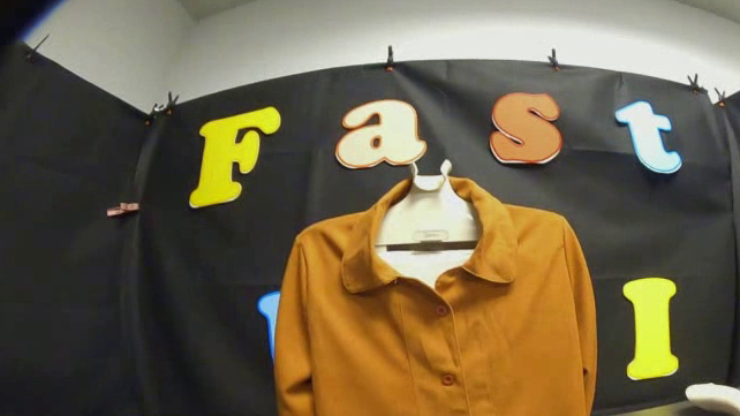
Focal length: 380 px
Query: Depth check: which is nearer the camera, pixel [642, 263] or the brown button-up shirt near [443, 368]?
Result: the brown button-up shirt near [443, 368]
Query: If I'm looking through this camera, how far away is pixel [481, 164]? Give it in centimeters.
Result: approx. 96.2 cm
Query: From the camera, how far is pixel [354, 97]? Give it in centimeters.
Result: approx. 106.2 cm
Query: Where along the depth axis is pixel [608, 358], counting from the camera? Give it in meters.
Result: approx. 0.752 m
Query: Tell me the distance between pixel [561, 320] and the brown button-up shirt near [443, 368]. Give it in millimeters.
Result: approx. 168 mm
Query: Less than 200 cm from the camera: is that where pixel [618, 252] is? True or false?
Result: true
